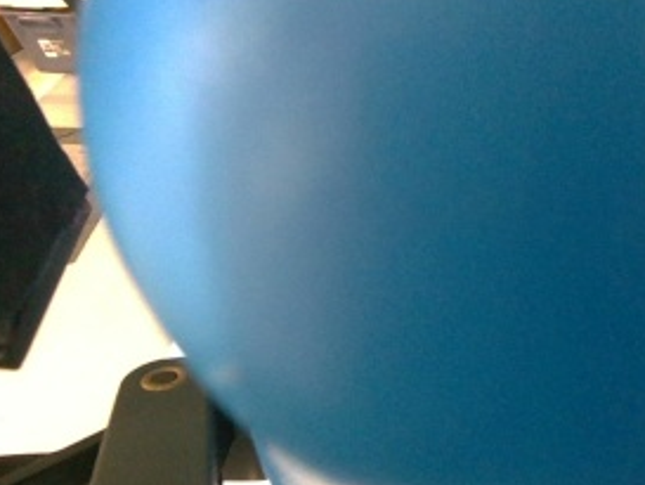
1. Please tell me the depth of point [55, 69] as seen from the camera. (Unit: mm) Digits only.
2165
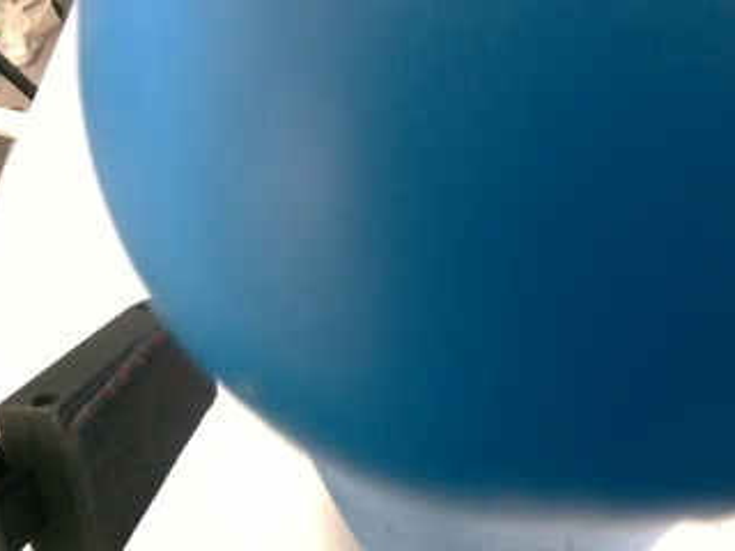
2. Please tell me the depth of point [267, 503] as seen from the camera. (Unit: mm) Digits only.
166
